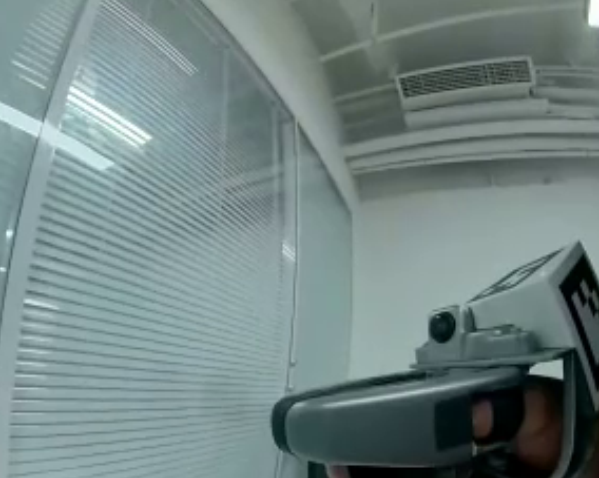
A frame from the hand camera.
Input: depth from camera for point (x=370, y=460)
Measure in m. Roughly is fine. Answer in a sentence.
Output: The distance from the camera to point (x=370, y=460) comes out to 0.10 metres.
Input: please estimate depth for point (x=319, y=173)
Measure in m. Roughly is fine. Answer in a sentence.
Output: In camera coordinates, point (x=319, y=173) has a depth of 1.94 metres.
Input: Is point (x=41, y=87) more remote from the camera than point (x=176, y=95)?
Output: No.
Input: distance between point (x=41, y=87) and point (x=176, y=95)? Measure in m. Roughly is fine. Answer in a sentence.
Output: The estimated distance from point (x=176, y=95) to point (x=41, y=87) is 0.41 metres.
